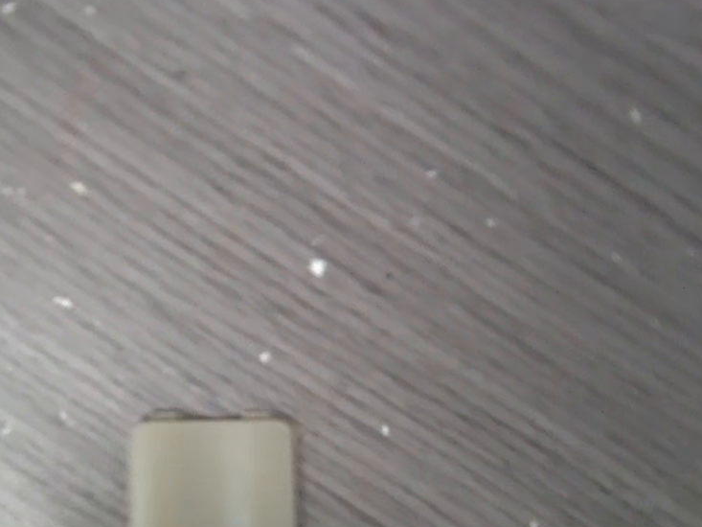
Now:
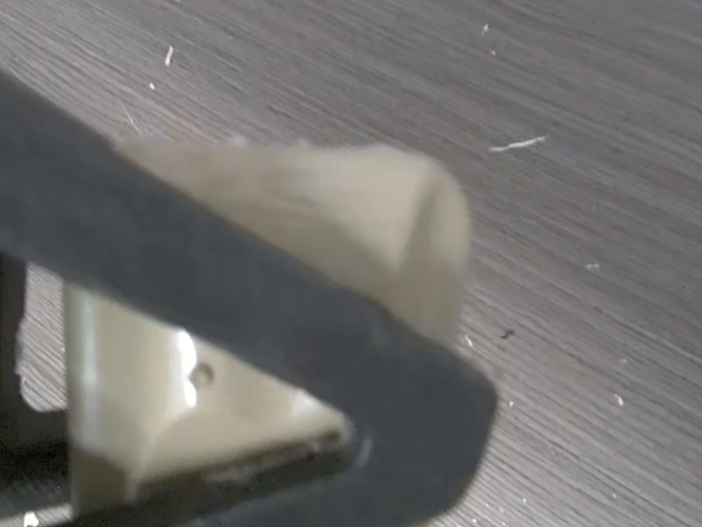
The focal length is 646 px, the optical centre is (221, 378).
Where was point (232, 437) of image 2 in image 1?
moved
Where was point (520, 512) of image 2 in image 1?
out of view
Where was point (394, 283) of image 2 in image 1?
moved
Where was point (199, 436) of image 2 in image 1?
moved
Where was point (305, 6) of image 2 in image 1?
out of view
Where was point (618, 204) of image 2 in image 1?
out of view
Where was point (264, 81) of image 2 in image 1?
out of view
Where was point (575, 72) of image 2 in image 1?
out of view
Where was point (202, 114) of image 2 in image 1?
out of view
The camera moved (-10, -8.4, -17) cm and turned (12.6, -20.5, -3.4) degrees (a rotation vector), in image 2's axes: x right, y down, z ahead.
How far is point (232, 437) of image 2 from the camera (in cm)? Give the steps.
Match in image 1: it moved, so can't triangulate
Estimated depth ~ 7.2 cm
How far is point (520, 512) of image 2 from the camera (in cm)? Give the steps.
Match in image 1: out of view, so can't triangulate
Estimated depth ~ 26.7 cm
